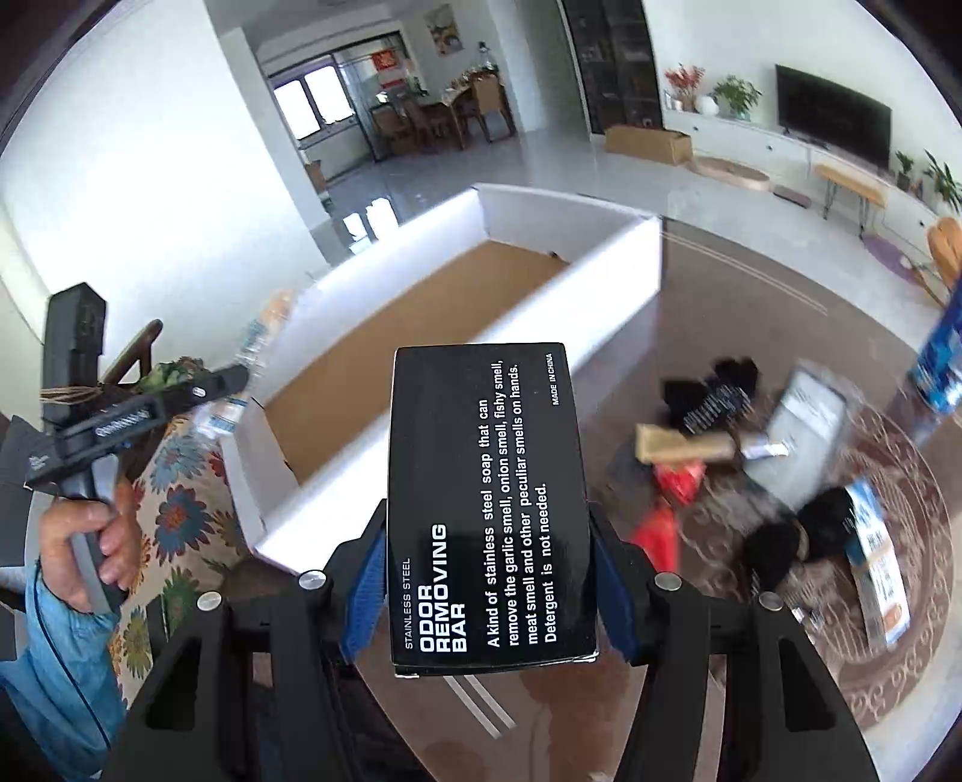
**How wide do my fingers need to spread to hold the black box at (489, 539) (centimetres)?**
Just about 5.6 cm.

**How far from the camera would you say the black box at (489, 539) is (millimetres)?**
94 mm, roughly.

